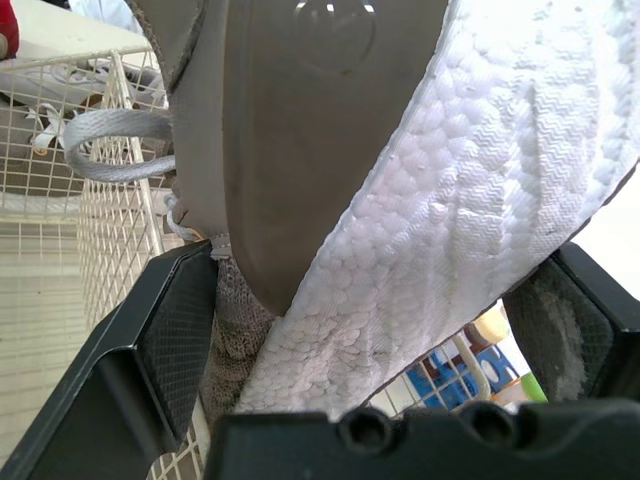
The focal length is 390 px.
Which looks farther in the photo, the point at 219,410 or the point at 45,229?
the point at 45,229

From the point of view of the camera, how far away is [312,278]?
69mm

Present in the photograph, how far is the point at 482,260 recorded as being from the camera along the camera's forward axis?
0.236ft

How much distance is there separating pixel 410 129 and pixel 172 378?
0.060m

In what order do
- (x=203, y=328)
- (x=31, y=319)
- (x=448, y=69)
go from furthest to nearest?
(x=31, y=319) → (x=203, y=328) → (x=448, y=69)

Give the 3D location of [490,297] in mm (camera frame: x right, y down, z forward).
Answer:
(35, 12, 79)

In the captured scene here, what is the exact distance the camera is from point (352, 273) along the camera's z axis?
0.227 feet

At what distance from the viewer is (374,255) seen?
0.069 metres

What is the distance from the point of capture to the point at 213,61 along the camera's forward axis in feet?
0.205

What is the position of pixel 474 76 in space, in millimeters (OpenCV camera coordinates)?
(25, -26, 61)

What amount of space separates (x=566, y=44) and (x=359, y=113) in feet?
0.113

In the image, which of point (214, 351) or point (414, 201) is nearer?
point (414, 201)

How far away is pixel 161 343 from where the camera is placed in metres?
0.067

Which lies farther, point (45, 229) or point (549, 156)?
point (45, 229)

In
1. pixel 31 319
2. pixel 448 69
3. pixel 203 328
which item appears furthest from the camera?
pixel 31 319

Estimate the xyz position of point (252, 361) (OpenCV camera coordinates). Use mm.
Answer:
(-17, 31, 99)

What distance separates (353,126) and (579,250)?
0.050 metres

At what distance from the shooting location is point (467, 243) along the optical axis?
0.224ft

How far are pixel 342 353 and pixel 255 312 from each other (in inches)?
0.89

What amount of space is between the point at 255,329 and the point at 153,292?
0.030 metres

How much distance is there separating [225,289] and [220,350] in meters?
0.021

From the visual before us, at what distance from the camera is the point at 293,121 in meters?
0.062

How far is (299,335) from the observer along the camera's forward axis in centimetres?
7.8
